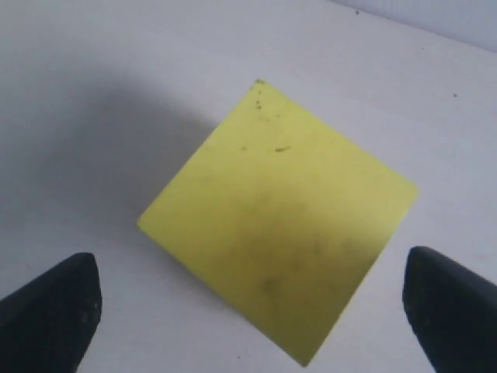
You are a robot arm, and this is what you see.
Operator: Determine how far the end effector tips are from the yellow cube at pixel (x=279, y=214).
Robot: 26 mm
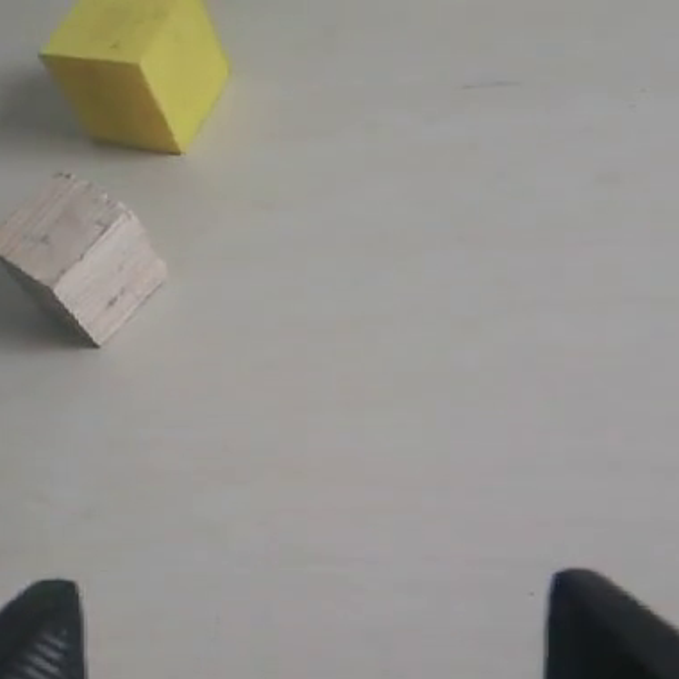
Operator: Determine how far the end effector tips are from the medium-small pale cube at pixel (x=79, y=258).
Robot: 285 mm
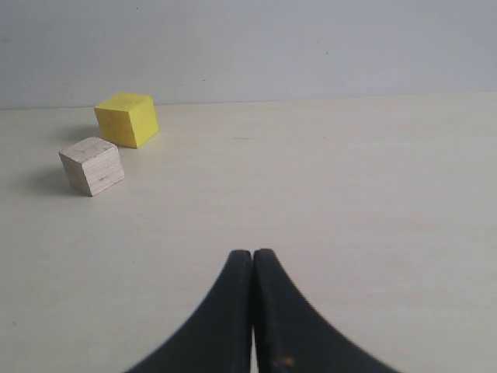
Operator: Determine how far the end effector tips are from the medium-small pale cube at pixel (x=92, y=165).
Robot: 388 mm
